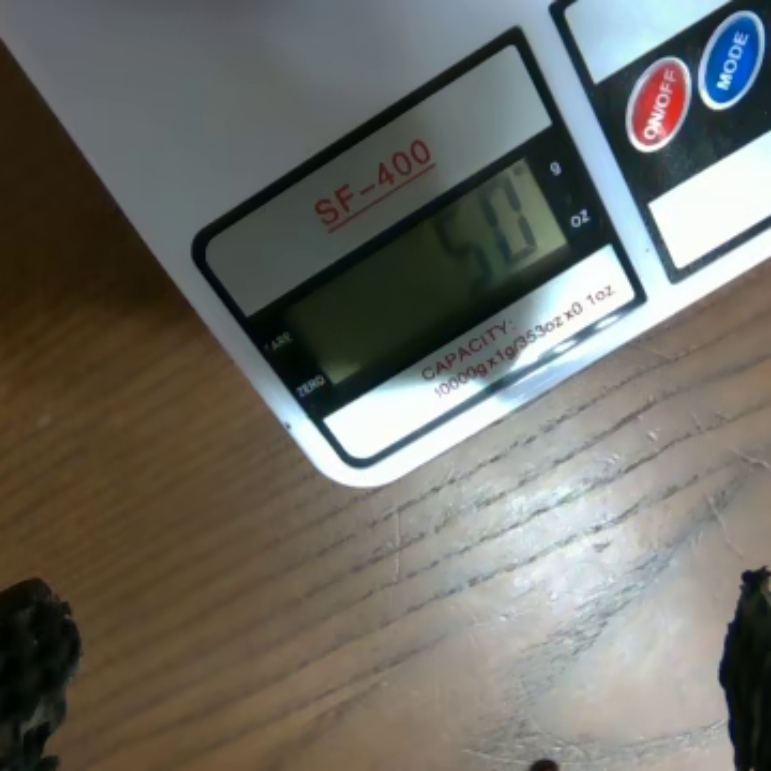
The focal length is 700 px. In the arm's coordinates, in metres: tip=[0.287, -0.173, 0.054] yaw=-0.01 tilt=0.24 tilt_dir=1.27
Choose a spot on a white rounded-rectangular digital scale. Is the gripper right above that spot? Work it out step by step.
White rounded-rectangular digital scale: pixel (440, 185)
Where the gripper would land: (383, 493)
Gap right in the picture ≈ 0.009 m
Gap up in the picture ≈ 0.061 m
Picture right, in the arm's axes = (cos(yaw), sin(yaw)) = (cos(-0.01), sin(-0.01)) = (1.000, -0.010)
Picture up, in the arm's axes = (-sin(yaw), cos(yaw)) = (0.010, 1.000)
Move = gap right × picture right + gap up × picture up = 0.009 × (1.000, -0.010) + 0.061 × (0.010, 1.000) = (0.010, 0.061) m
Target = tip + move = (0.287, -0.173) + (0.010, 0.061) = (0.297, -0.112) m
Length of the move = √(0.010² + 0.061²) = 0.062 m
Lined up (within 0.02 m)? 0.062 ≥ 0.02, so no
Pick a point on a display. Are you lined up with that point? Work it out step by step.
Display: pixel (403, 296)
Where the gripper would land: (383, 493)
Gap right in the picture ≈ 0.004 m
Gap up in the picture ≈ 0.041 m
Picture right, in the arm's axes = (cos(yaw), sin(yaw)) = (cos(-0.01), sin(-0.01)) = (1.000, -0.010)
Picture up, in the arm's axes = (-sin(yaw), cos(yaw)) = (0.010, 1.000)
Move = gap right × picture right + gap up × picture up = 0.004 × (1.000, -0.010) + 0.041 × (0.010, 1.000) = (0.004, 0.041) m
Target = tip + move = (0.287, -0.173) + (0.004, 0.041) = (0.291, -0.132) m
Length of the move = √(0.004² + 0.041²) = 0.041 m
Lined up (within 0.02 m)? 0.041 ≥ 0.02, so no
